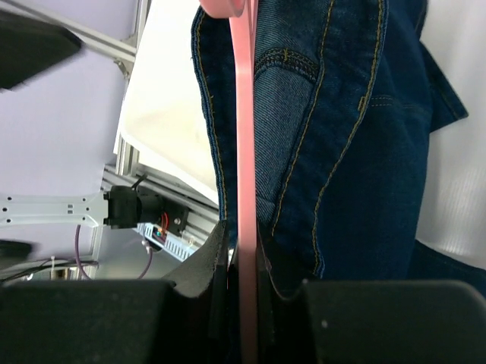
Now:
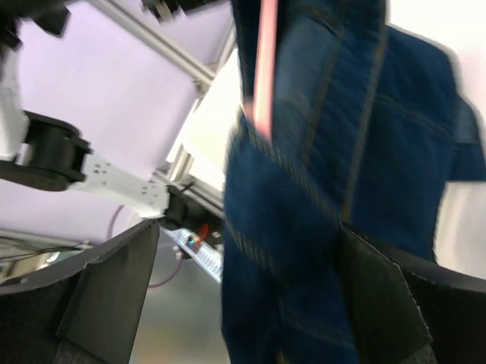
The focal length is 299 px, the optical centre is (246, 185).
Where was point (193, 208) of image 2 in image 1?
[148, 202]
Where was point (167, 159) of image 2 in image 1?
[114, 151]
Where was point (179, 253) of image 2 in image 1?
[148, 247]
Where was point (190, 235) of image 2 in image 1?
[154, 227]
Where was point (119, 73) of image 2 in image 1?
hidden
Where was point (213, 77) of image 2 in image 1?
[134, 53]
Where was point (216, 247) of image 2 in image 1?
[180, 234]
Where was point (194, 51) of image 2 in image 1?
[108, 27]
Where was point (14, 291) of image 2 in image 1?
on the gripper
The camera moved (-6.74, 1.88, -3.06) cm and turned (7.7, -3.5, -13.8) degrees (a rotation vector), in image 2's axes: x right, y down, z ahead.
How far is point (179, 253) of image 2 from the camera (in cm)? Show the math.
In image 1: (148, 247)
Lens distortion: small
Without the rotation = (148, 247) rotated by (-7.7, 3.5, 13.8) degrees = (148, 265)
Disparity in x = 148 - 179 = -31 px
Pixels from centre = 148 - 246 = -98 px
Depth = (focal length * move right - pixels from centre * move ahead) / disparity = (299 * (-6.74) - (-98) * (-3.06)) / (-31) = (-2015.26 - 299.88) / (-31) = -2315.14 / (-31) = 74.7 cm
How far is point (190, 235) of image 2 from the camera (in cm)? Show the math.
In image 1: (154, 227)
Lens distortion: small
Without the rotation = (154, 227) rotated by (-7.7, 3.5, 13.8) degrees = (159, 246)
Disparity in x = 159 - 190 = -31 px
Pixels from centre = 159 - 246 = -87 px
Depth = (focal length * move right - pixels from centre * move ahead) / disparity = (299 * (-6.74) - (-87) * (-3.06)) / (-31) = (-2015.26 - 266.22) / (-31) = -2281.48 / (-31) = 73.6 cm
